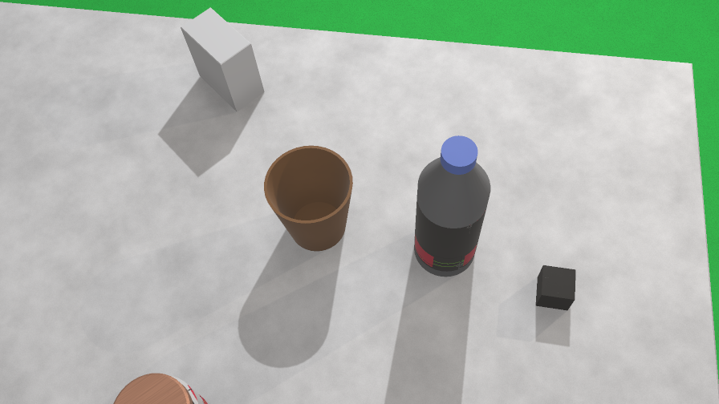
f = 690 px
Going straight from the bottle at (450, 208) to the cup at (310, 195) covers 20.7 cm.
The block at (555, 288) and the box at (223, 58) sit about 42.8 cm from each other.
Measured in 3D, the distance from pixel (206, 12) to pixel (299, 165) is 22.8 cm.
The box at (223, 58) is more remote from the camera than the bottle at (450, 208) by 16.2 cm.
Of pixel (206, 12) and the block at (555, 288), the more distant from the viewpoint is pixel (206, 12).
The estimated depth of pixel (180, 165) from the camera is 80.5 cm.
